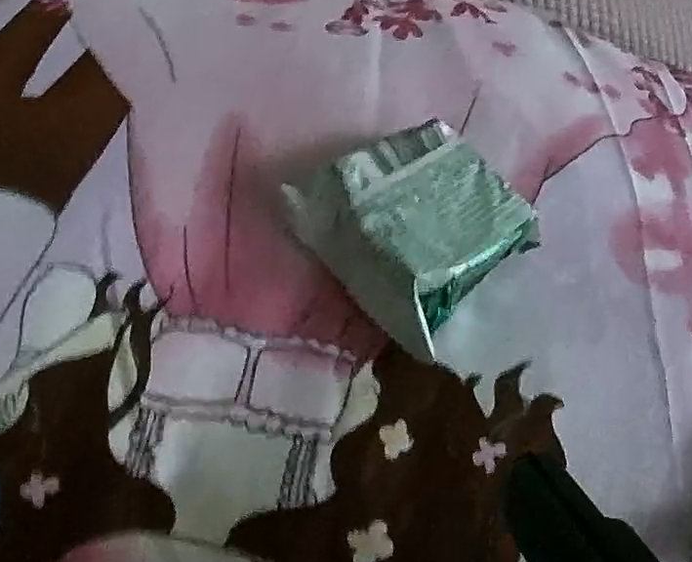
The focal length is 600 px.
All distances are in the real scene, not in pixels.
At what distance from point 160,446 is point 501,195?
131 mm

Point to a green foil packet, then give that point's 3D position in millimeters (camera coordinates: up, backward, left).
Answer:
(419, 219), at (18, -177, -22)

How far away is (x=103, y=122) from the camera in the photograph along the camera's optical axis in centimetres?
19.9

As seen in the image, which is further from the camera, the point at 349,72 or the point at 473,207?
the point at 349,72

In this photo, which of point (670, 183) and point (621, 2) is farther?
point (621, 2)

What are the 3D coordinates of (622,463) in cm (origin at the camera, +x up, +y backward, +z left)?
(-5.9, -17.6, -9.3)

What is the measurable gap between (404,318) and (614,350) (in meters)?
0.082

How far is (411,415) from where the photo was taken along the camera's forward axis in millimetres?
174

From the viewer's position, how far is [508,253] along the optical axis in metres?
0.195

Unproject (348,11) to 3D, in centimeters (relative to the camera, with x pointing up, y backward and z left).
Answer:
(12.5, -26.0, -0.5)

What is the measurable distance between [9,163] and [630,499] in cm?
23.8

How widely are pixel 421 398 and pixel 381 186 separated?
0.064 m

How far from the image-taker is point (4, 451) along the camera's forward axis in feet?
0.472

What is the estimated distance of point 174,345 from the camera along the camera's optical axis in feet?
0.552

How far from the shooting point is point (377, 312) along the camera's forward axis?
0.596 feet

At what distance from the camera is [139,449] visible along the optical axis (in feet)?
0.506

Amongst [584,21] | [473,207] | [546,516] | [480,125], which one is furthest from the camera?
[584,21]

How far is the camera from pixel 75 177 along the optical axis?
185 millimetres
